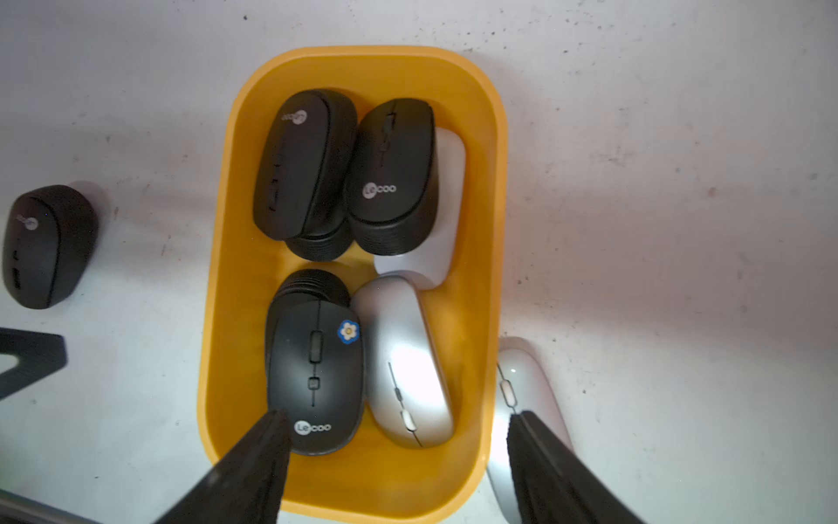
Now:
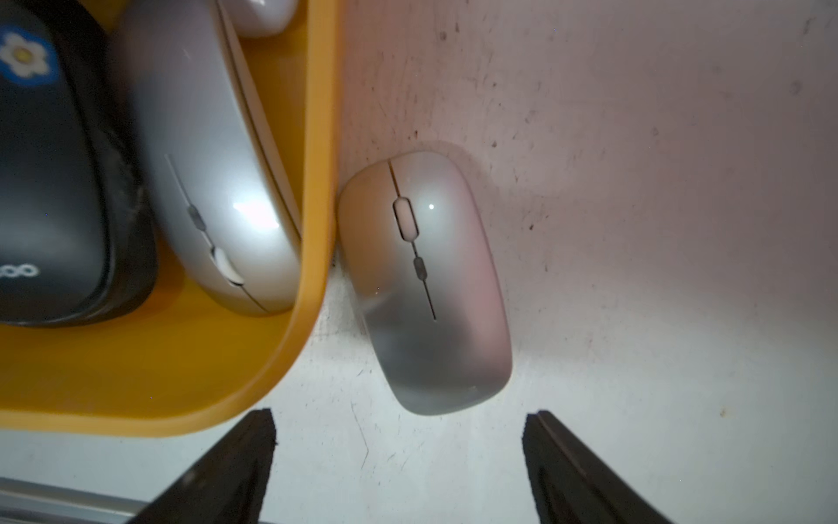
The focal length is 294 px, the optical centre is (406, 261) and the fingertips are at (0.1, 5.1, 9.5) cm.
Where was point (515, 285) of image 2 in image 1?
[578, 431]
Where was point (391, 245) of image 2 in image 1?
[500, 408]
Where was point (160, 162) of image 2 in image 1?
[381, 363]
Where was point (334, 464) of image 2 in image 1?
out of view
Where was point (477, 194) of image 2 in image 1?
[546, 372]
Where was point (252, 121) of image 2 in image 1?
[432, 344]
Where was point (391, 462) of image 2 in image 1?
out of view
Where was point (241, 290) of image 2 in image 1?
[412, 434]
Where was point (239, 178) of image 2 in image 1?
[425, 374]
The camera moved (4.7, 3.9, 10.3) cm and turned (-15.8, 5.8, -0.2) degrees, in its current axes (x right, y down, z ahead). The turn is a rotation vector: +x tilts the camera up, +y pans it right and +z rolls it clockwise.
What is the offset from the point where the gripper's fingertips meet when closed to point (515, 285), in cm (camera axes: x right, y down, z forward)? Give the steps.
Same point in image 1: (578, 431)
Lens distortion: small, but non-square pixels can throw off triangulation
Depth by eye ≈ 14.0 cm
Right of the camera = (x − centre x) × depth ÷ focal length = (515 − 406) × 14.0 ÷ 294 = 5.2 cm
Down from the camera = (y − centre y) × depth ÷ focal length = (285 − 261) × 14.0 ÷ 294 = 1.1 cm
From the fingertips = (right, down, depth) − fingertips = (5.2, 1.1, 14.0) − (0.1, 5.1, 9.5) = (5.1, -4.0, 4.5) cm
Between the fingers? no
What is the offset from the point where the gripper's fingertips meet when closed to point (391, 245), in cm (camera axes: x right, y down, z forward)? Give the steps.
Same point in image 1: (500, 408)
Lens distortion: small
Corrected for the turn = (500, 408) rotated by (15.8, -5.8, 0.2) degrees = (461, 315)
Shift in x = 461 − 391 = 70 px
Pixels from centre = 461 − 406 = 55 px
Depth = (focal length × move right − pixels from centre × move ahead) ÷ shift = (294 × 4.7 − 55 × 10.3) ÷ 70 = (1381.8 − 566.5) ÷ 70 = 815.3 ÷ 70 = 11.6 cm
Right of the camera = (x − centre x) × depth ÷ focal length = (391 − 406) × 11.6 ÷ 294 = -0.6 cm
Down from the camera = (y − centre y) × depth ÷ focal length = (245 − 261) × 11.6 ÷ 294 = -0.6 cm
From the fingertips = (right, down, depth) − fingertips = (-0.6, -0.6, 11.6) − (0.1, 5.1, 9.5) = (-0.7, -5.7, 2.1) cm
Between the fingers? no
